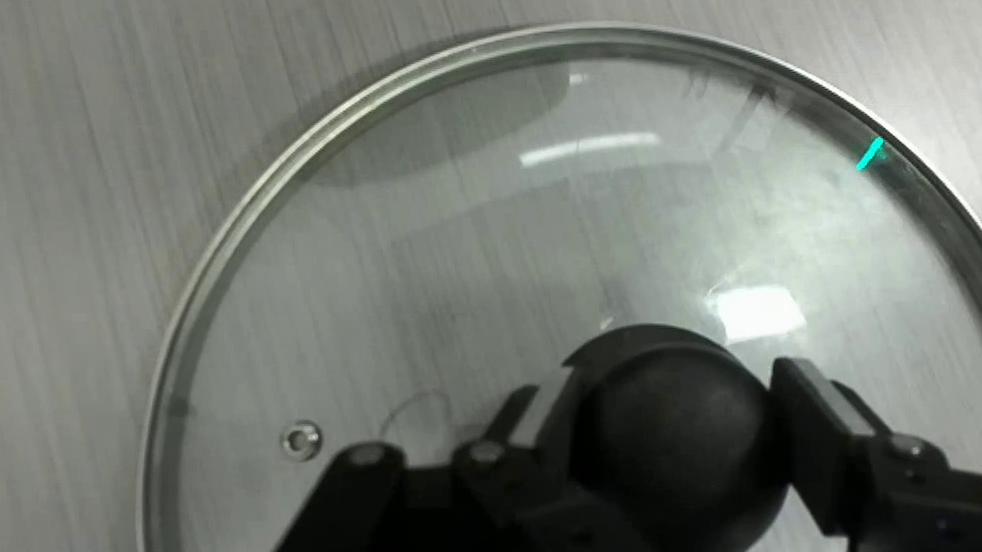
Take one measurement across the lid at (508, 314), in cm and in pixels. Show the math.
True size ≈ 24.3 cm
Edges: (152, 402), (962, 204)
Apparent size = √((962 − 152)² + (402 − 204)²) = 834 px
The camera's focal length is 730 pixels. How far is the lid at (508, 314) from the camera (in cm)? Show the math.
Distance = focal length × true size ÷ apparent size = 730 × 24.3 ÷ 834 = 21.3 cm
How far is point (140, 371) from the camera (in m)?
0.20
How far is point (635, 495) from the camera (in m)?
0.15
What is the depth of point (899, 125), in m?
0.23
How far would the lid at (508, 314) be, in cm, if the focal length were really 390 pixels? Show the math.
Distance = focal length × true size ÷ apparent size = 390 × 24.3 ÷ 834 = 11.4 cm
